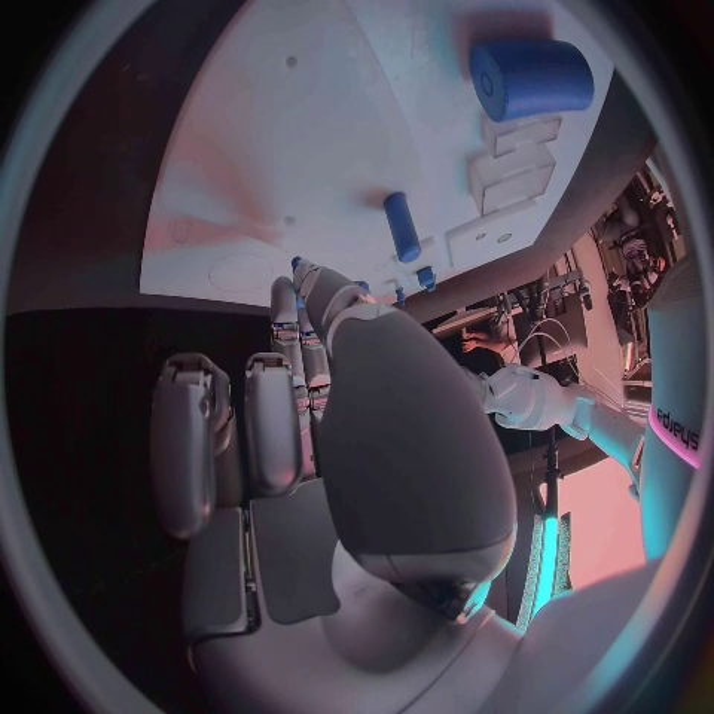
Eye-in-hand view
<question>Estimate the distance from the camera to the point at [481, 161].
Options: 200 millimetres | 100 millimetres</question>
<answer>100 millimetres</answer>
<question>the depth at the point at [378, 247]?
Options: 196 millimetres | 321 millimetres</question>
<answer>196 millimetres</answer>
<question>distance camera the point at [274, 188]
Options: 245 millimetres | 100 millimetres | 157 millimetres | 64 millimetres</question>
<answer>100 millimetres</answer>
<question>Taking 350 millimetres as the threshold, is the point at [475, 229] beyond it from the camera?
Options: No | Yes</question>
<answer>No</answer>
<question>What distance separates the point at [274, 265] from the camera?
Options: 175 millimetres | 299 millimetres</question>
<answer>175 millimetres</answer>
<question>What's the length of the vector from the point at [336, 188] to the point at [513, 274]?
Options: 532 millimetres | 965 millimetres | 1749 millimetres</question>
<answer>532 millimetres</answer>
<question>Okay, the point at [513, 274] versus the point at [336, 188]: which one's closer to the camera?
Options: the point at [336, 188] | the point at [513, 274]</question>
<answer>the point at [336, 188]</answer>
